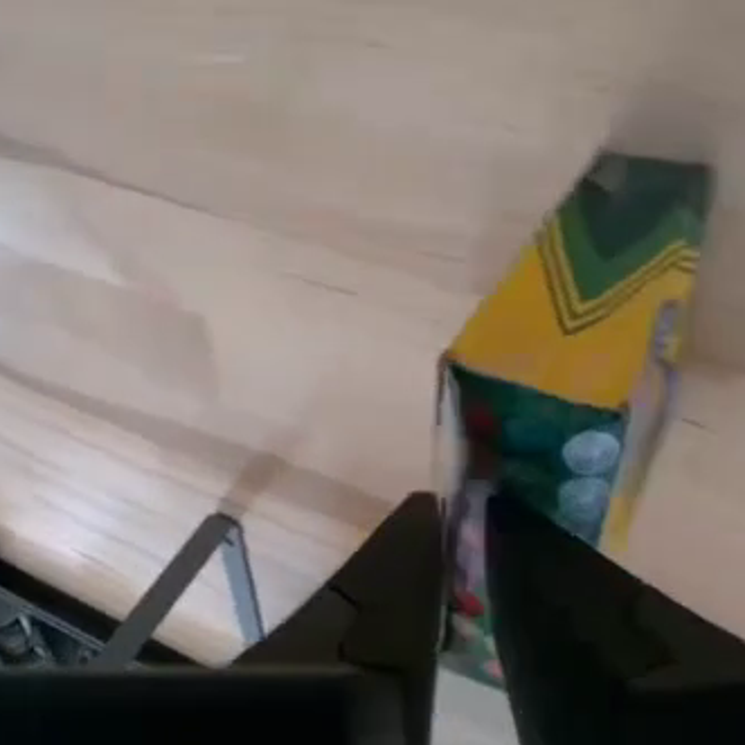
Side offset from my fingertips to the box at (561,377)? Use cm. right by 1.1
